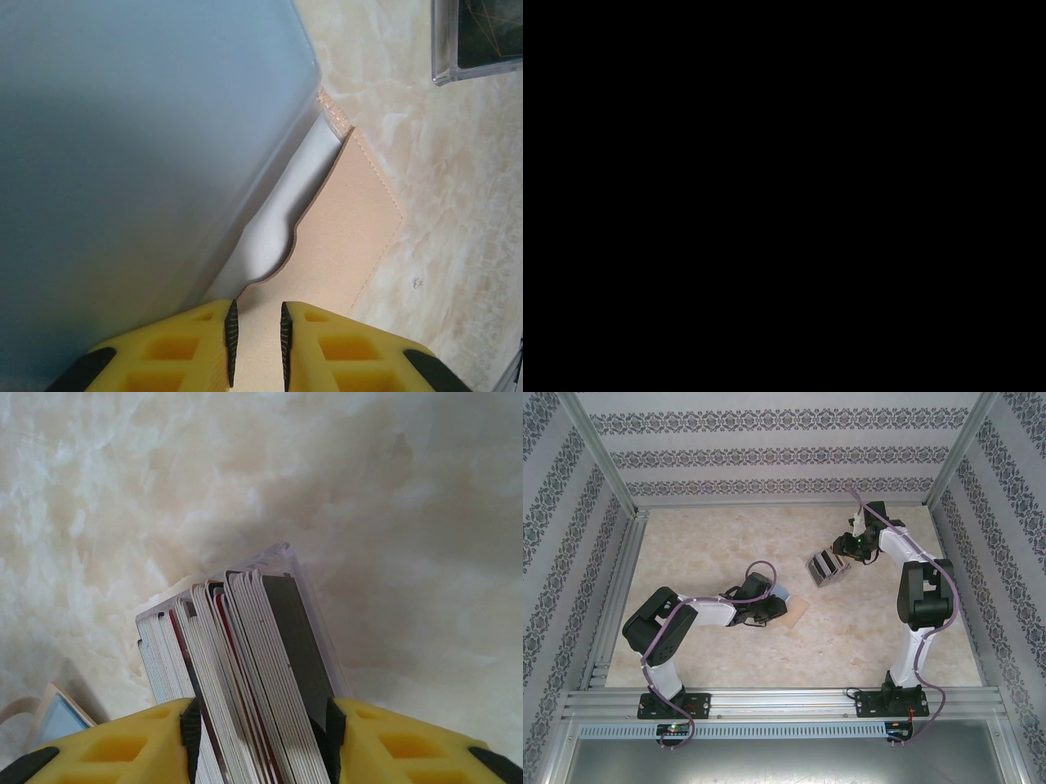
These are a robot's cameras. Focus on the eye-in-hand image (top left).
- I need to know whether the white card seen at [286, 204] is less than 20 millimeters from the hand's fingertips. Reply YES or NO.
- NO
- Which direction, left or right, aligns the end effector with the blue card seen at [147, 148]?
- left
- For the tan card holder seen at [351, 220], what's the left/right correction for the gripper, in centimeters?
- 3.8 centimeters to the right
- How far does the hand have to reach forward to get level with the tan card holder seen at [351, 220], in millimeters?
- about 46 millimeters
